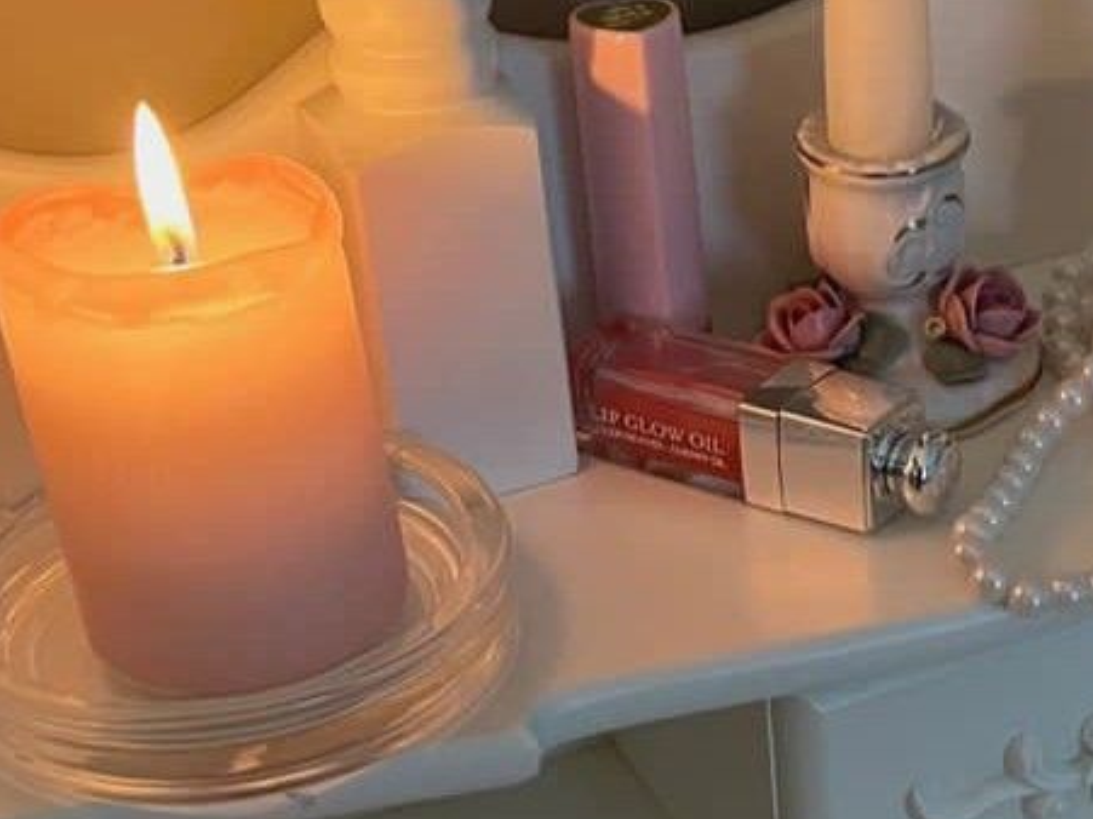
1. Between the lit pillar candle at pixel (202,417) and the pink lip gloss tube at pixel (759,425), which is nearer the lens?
lit pillar candle
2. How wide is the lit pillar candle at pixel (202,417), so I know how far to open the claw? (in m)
0.062
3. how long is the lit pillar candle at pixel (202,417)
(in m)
0.108
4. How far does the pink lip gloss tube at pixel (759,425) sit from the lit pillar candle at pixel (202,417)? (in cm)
14.7
